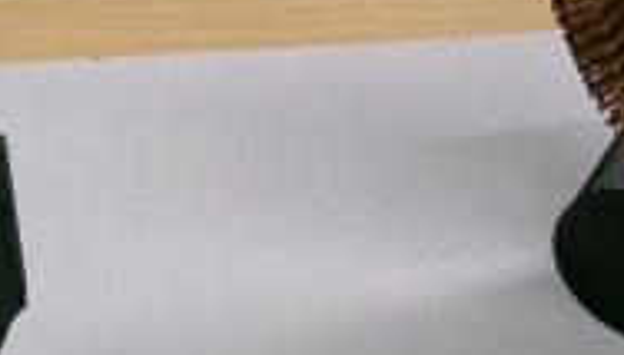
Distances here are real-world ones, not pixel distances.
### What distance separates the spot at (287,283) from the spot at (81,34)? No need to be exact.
That's roughly 201mm.

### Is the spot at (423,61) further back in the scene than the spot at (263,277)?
yes

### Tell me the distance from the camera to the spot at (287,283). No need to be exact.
Maybe 298mm.

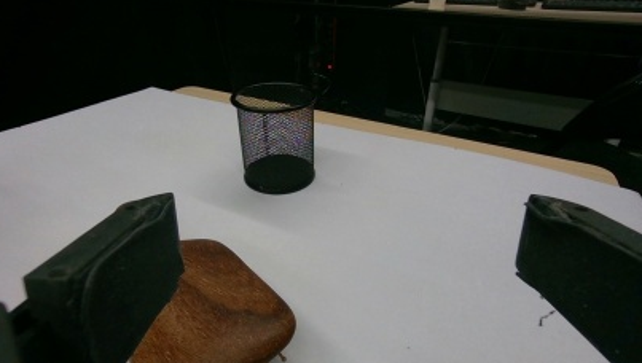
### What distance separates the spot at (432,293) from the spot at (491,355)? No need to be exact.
That's roughly 56mm.

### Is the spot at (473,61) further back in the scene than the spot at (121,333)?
yes

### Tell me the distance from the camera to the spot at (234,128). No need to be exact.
Maybe 529mm.

